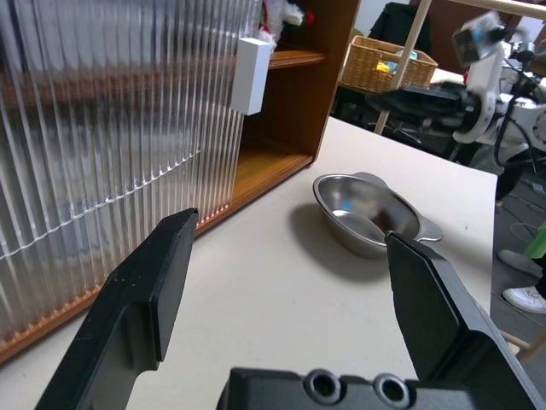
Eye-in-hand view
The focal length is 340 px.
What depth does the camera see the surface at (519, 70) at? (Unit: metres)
0.36
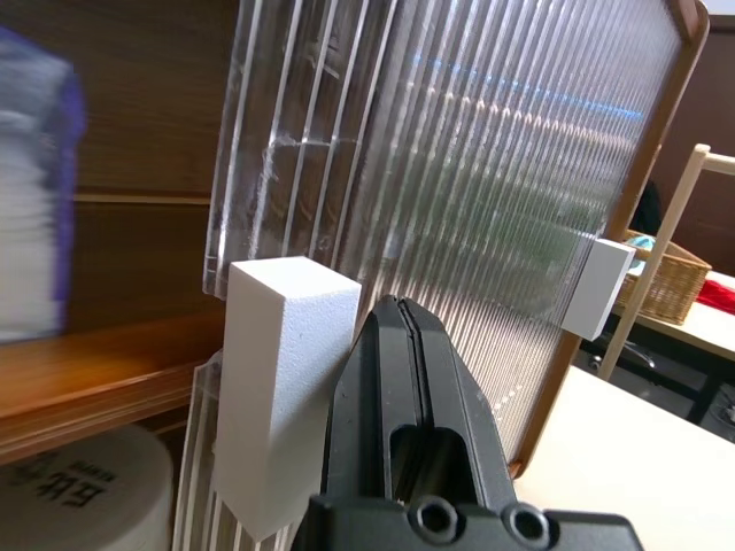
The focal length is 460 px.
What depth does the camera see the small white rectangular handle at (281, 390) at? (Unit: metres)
0.08
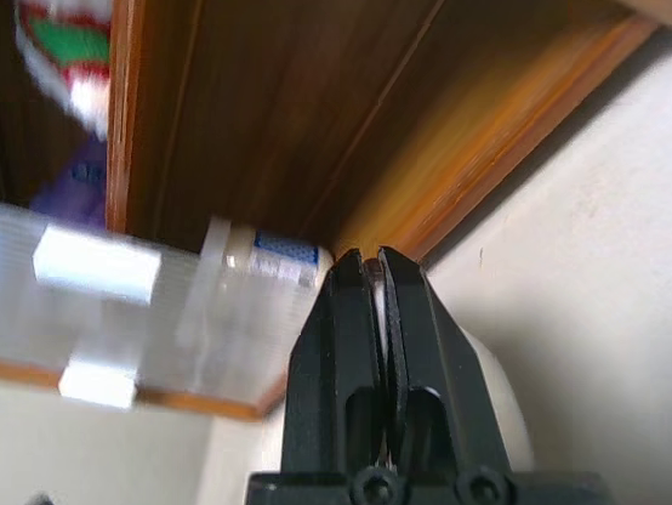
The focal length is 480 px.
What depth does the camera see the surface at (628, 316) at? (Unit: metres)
0.15
